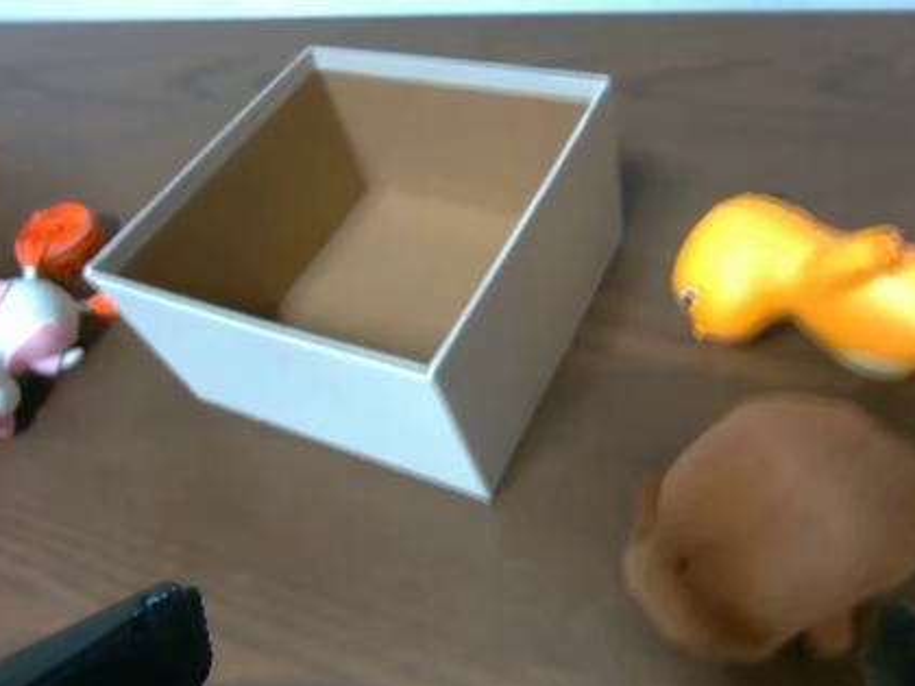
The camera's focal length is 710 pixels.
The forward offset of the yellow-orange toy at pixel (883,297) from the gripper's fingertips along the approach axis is 8.3 inches.
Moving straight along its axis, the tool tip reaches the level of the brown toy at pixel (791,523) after 4.6 inches.
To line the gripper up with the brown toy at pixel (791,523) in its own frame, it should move 3.3 inches right and 2.5 inches down.
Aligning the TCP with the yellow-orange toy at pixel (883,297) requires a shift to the right.
